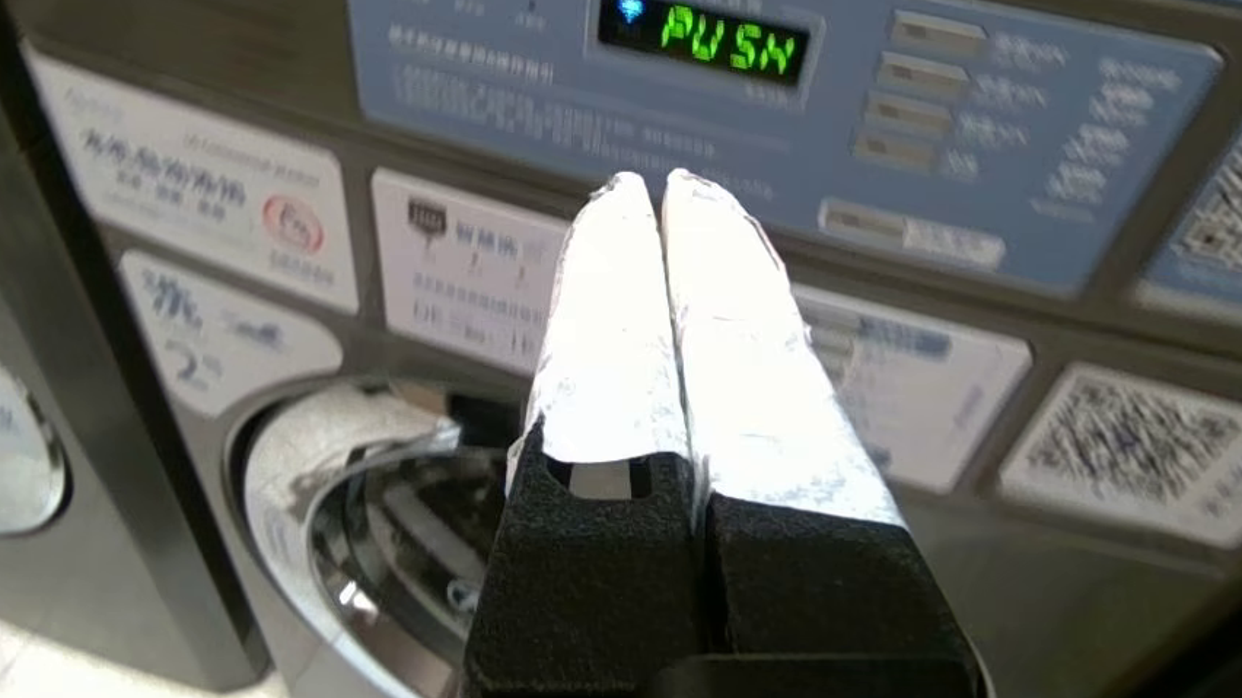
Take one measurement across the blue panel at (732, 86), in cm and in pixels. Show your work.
Real size ≈ 27.8 cm
Endpoints: (349, 7), (1151, 174)
Apparent size = sqrt((1151 - 349)^2 + (174 - 7)^2) = 819 px
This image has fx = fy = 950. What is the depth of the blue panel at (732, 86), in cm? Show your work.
Distance from the camera = focal length * real size / apparent size = 950 * 27.8 / 819 = 32.2 cm
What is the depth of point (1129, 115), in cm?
28.6
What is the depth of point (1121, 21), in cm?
26.8
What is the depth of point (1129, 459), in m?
0.391
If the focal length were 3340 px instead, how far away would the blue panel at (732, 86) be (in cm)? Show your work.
Distance from the camera = focal length * real size / apparent size = 3340 * 27.8 / 819 = 113.4 cm
